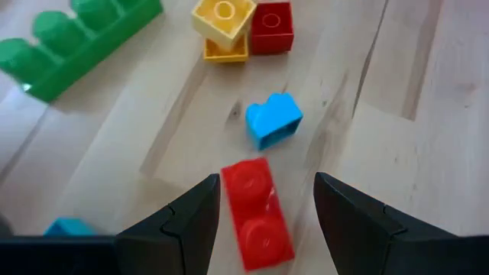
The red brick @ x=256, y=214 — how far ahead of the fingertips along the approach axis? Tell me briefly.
0.7 in more.
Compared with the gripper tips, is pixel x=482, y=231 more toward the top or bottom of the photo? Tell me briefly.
Pixel x=482, y=231 is closer to the bottom edge than the gripper tips.
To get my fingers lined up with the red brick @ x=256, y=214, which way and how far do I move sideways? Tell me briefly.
That's 0.2 in left.
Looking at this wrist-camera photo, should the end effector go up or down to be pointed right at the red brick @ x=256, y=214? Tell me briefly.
Down, as the camera sees it.
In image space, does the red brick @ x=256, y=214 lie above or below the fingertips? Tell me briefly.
The red brick @ x=256, y=214 appears below the fingertips in the photo.
